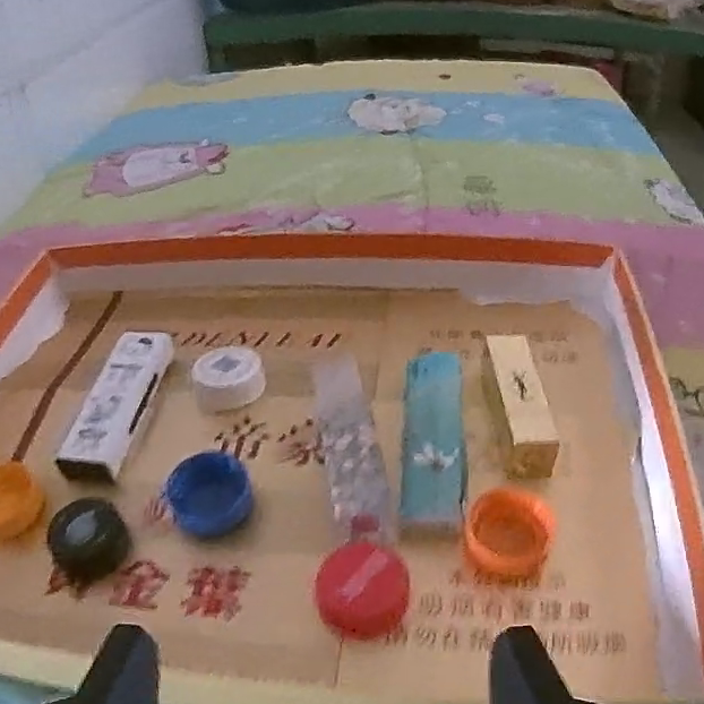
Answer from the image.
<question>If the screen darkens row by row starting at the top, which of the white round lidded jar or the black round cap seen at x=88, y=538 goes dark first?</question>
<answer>the white round lidded jar</answer>
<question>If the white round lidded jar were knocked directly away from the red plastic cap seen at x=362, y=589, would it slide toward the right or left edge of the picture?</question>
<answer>left</answer>
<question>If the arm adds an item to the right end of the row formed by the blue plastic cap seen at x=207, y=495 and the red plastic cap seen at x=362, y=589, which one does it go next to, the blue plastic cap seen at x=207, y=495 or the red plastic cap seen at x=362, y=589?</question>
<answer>the red plastic cap</answer>
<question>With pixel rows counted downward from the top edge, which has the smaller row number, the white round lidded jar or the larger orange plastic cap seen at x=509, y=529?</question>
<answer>the white round lidded jar</answer>
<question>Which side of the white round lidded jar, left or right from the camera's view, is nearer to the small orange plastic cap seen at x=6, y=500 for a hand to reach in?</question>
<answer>left</answer>
